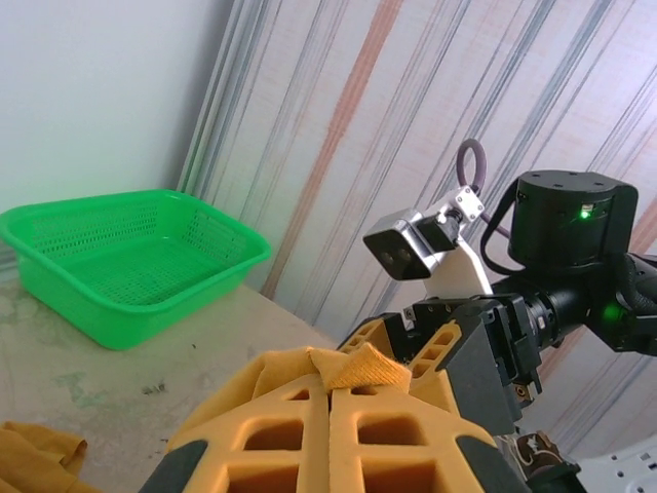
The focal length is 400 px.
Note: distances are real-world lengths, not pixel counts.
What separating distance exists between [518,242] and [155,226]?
27.12 inches

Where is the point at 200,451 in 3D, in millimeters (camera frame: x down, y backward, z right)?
(32, -61, -19)

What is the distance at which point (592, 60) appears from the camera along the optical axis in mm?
591

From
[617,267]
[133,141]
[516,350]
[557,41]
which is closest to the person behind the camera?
[516,350]

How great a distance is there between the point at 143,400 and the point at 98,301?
12.8cm

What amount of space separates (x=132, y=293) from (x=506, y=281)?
549 millimetres

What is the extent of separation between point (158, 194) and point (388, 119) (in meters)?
0.453

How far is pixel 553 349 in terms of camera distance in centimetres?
68.6

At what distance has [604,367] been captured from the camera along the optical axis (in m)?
0.665

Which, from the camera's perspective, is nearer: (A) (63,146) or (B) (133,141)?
(A) (63,146)

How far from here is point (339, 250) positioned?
0.791 meters

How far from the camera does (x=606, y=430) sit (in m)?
0.684

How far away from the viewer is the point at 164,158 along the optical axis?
2.812 feet

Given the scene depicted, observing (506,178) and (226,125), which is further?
(226,125)

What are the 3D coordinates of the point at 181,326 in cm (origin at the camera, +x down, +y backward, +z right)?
(12.6, -61.1, -21.9)

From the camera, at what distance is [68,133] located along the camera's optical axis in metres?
0.624

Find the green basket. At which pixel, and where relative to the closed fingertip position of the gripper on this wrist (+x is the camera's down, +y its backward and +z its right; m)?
[134, 262], offset (-0.002, -0.602, -0.332)

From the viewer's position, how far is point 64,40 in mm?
550
